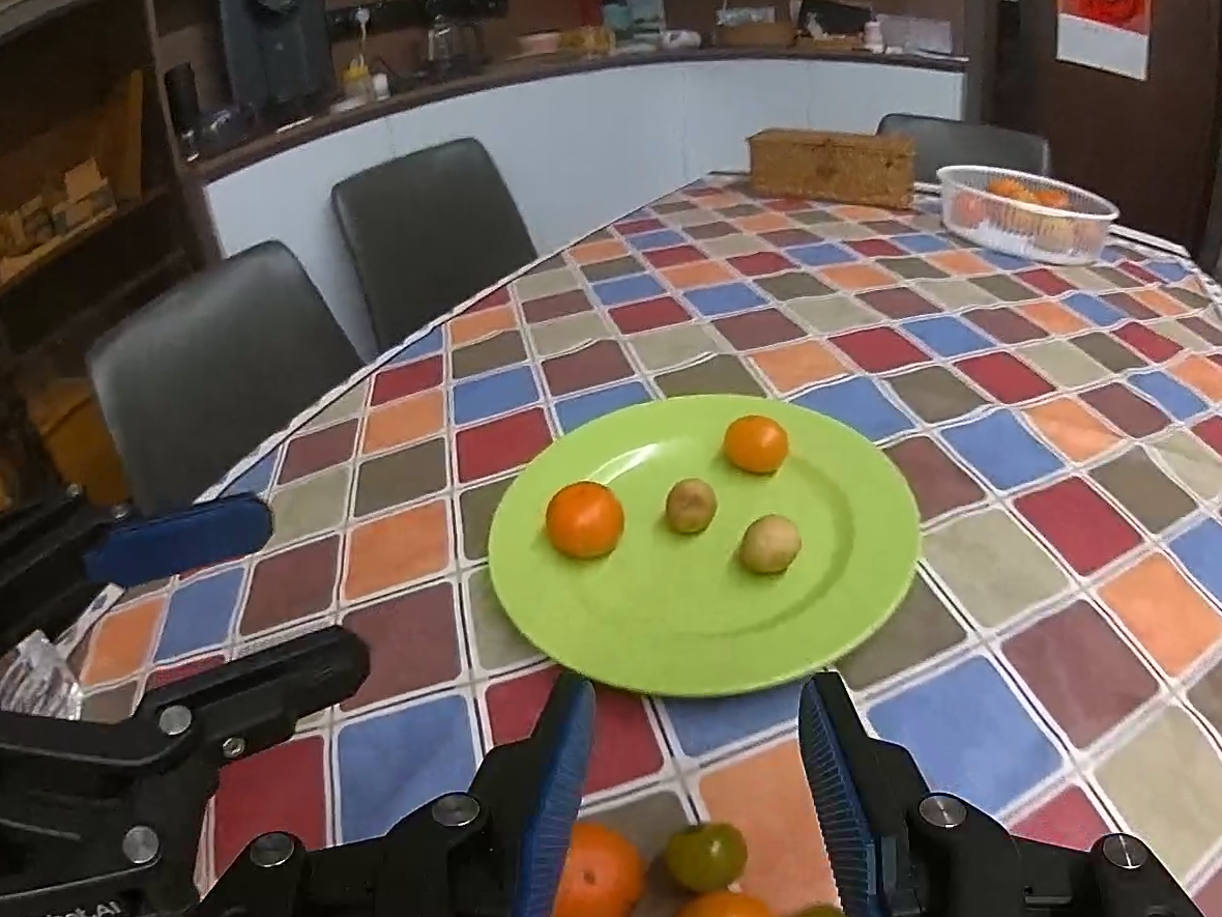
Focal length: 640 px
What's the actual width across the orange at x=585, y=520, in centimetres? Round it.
4 cm

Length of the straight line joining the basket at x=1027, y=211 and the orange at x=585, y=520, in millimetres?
672 mm

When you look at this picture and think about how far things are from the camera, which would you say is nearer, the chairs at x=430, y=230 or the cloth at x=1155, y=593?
the cloth

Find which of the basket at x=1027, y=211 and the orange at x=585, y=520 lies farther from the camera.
the basket

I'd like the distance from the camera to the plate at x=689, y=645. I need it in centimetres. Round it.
27 cm

